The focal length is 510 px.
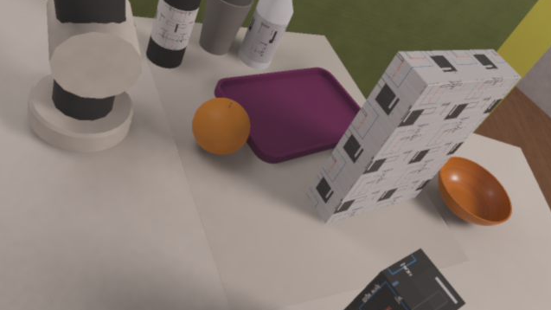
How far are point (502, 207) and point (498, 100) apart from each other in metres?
0.269

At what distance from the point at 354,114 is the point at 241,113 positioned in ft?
0.990

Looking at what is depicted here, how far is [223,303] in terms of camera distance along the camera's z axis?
61.3cm

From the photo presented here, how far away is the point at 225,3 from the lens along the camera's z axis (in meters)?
0.846

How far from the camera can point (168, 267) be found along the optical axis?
61.9 cm

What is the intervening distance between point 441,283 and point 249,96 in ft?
1.645

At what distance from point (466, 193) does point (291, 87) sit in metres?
0.378

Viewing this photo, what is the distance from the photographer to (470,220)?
83.7 cm

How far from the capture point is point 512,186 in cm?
100.6

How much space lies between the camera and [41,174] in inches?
25.25

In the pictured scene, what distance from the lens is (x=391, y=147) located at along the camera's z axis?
654 millimetres

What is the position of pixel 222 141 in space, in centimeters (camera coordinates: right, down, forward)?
(-7.3, -1.9, 72.1)

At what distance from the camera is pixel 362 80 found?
1375 mm

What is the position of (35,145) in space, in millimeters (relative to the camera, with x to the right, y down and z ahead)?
(-304, -12, 665)

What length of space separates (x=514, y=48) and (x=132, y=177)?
58.41 inches

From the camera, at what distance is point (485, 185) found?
36.61 inches

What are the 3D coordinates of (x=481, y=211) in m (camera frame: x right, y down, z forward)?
(0.371, 0.102, 0.905)
